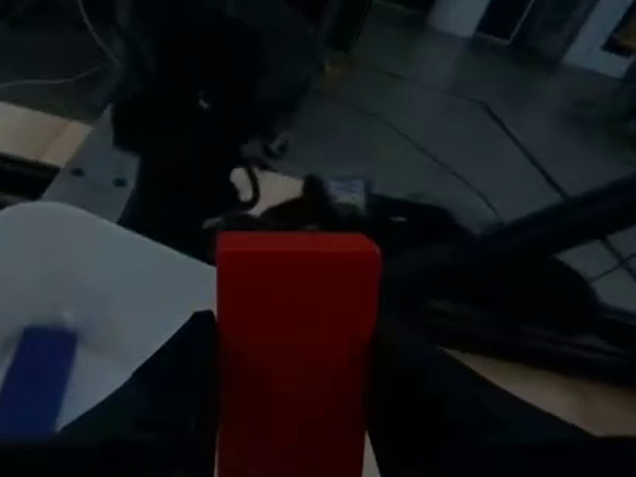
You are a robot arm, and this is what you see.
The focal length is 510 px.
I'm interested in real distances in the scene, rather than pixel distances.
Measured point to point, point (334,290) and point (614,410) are 34.1 cm apart.
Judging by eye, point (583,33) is 433.3 cm from the camera.
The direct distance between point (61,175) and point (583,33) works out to 486.8 cm.
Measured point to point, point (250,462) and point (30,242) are 16.3 cm apart.
